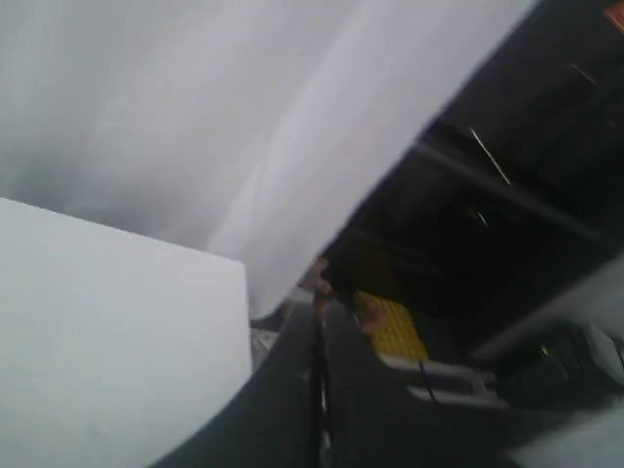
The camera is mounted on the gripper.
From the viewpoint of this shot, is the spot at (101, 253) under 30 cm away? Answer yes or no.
No.

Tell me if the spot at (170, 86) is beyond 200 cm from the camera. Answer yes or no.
No.

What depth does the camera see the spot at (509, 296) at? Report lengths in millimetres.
2007 mm.

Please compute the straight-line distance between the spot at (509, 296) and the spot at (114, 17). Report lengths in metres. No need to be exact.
1.86 m.

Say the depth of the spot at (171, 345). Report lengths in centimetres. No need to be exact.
65 cm.

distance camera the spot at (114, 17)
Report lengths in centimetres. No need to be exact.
61 cm.

